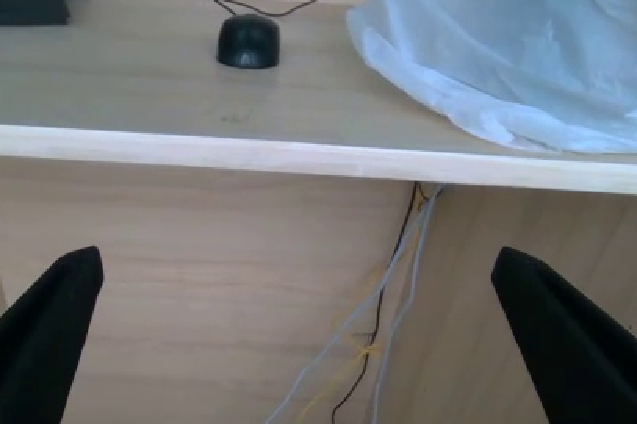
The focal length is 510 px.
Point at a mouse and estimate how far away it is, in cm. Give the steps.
Position in the image: (249, 32)
Endpoints: (218, 41), (279, 41)
Size in the image = 279 - 218 = 61 px
Physical size: about 4.9 cm
Distance = focal length * physical size / size in the image = 510 * 4.9 / 61 = 41.0 cm
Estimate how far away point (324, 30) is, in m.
0.496
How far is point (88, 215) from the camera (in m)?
0.854
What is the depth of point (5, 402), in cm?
8.1
